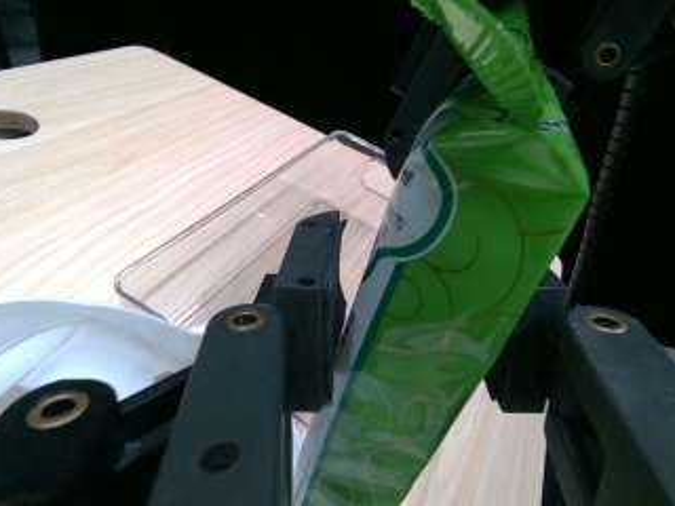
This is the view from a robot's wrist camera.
Operator: Which is more close to camera, point (522, 125) or point (110, 300)?
Robot: point (522, 125)
Operator: Which is farther away in this picture, point (290, 167) or point (399, 268)?
Robot: point (290, 167)
Operator: Between point (593, 471) and point (26, 279), what's closest to the camera?
Robot: point (593, 471)
Operator: distance from camera to point (604, 395) (meters)? A rough figure will do.
Robot: about 0.06 meters
